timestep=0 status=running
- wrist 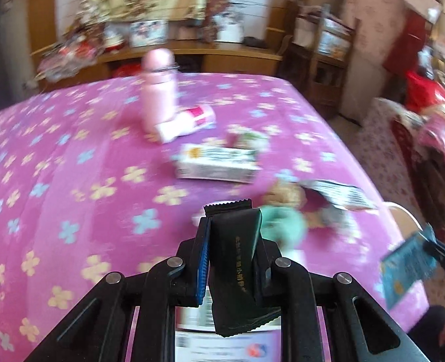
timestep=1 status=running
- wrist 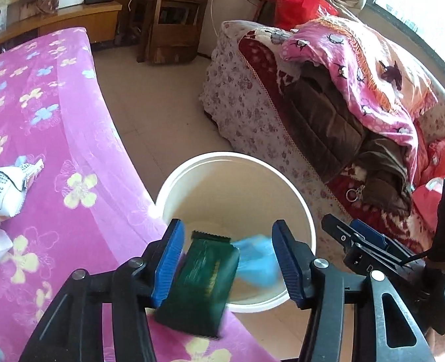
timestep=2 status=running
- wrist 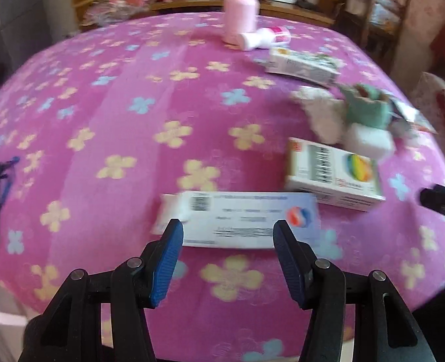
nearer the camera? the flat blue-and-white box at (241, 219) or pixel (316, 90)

flat blue-and-white box at (241, 219)

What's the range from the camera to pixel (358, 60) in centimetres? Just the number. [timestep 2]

40.0

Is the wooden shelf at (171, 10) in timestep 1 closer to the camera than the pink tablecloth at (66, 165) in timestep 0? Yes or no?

No

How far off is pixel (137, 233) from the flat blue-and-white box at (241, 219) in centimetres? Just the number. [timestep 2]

8.8

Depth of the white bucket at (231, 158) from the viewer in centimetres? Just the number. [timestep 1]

35.8

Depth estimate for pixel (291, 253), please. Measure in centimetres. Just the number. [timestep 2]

8.4

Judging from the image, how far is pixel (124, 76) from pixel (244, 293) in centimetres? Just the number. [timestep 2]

36.1

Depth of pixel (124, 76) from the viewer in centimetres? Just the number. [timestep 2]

29.0

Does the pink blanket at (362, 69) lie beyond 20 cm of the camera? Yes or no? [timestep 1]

Yes

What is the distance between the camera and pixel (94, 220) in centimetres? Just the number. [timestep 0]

25.1

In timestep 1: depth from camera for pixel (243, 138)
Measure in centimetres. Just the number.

78.3

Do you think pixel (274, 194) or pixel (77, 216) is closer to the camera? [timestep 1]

pixel (77, 216)

